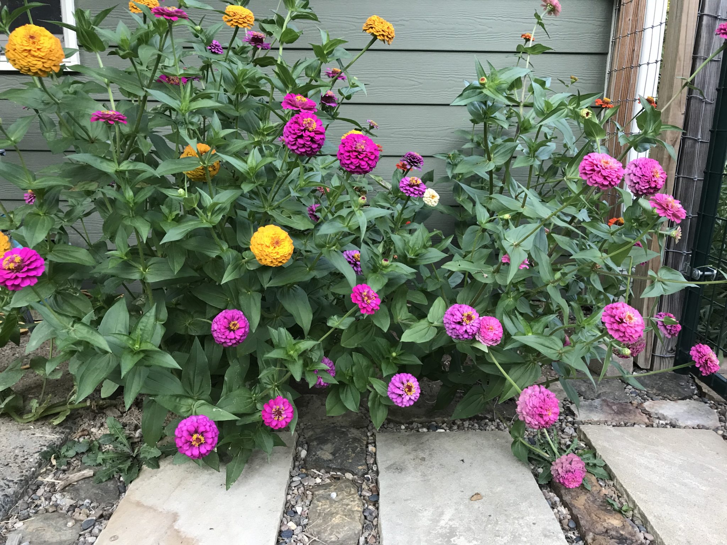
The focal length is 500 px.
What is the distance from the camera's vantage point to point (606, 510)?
1494 millimetres

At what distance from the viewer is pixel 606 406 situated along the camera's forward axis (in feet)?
6.62

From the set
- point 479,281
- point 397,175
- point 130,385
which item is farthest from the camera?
point 397,175

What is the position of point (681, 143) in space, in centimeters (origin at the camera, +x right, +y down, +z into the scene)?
(132, -54, 209)

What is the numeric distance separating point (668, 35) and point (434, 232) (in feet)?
4.54

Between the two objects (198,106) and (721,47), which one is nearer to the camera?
(198,106)

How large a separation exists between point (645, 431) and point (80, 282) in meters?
2.04

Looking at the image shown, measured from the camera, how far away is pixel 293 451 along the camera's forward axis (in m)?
1.69

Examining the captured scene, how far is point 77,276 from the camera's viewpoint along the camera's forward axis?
5.10ft

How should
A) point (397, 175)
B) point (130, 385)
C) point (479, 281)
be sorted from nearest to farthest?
point (130, 385) < point (479, 281) < point (397, 175)

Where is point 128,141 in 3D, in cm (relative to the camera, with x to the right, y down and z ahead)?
(-72, -40, 155)

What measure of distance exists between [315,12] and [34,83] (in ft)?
4.49

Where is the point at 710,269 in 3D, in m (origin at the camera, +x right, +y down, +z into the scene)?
(1.46, -0.01, 2.12)

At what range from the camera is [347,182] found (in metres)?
1.43

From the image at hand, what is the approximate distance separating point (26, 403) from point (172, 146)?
3.90 ft

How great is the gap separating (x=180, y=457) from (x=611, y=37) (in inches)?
101

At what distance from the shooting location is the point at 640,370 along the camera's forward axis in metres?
2.30

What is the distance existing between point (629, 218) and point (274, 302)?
3.74 ft

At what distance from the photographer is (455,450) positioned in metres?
1.71

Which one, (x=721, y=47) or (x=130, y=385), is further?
(x=721, y=47)

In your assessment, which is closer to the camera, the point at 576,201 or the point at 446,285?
the point at 576,201

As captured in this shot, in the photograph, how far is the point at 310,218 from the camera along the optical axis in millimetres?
1519

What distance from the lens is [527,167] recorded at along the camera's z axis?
8.48 feet
